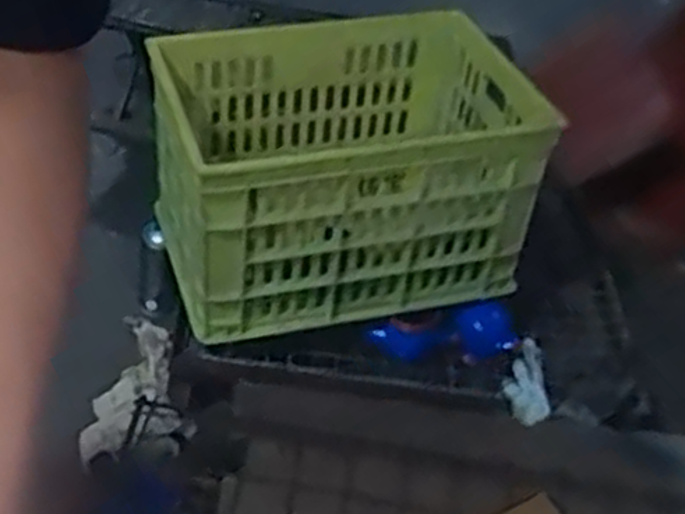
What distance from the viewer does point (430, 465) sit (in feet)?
2.691

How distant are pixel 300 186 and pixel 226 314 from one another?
0.203 metres

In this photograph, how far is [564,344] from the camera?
151.4cm

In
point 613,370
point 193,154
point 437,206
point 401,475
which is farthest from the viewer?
point 613,370

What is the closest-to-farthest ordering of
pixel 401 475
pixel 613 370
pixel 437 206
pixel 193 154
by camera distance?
pixel 401 475 < pixel 193 154 < pixel 437 206 < pixel 613 370

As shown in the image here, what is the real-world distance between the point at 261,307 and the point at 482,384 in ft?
1.123

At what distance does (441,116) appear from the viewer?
1502mm

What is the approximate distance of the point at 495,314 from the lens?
140.5 centimetres

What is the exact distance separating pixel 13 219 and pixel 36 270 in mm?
20

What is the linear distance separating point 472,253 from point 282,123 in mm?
361

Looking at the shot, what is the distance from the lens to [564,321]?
5.061ft

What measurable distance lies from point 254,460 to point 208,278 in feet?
1.505

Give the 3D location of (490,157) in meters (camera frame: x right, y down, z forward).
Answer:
(0.192, -0.132, 1.282)

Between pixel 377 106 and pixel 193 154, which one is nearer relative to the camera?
pixel 193 154

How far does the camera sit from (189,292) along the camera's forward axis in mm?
1309

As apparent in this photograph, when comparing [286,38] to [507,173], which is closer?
[507,173]

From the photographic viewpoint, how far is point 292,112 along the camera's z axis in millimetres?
1476

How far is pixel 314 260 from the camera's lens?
4.171 ft

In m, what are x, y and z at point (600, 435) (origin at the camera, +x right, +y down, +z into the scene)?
(0.227, 0.157, 0.878)

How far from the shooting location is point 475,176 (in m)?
1.265

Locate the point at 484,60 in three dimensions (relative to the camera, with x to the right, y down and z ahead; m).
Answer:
(0.205, -0.287, 1.419)

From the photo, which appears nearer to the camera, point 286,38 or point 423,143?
point 423,143

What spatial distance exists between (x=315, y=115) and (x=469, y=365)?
0.447 metres
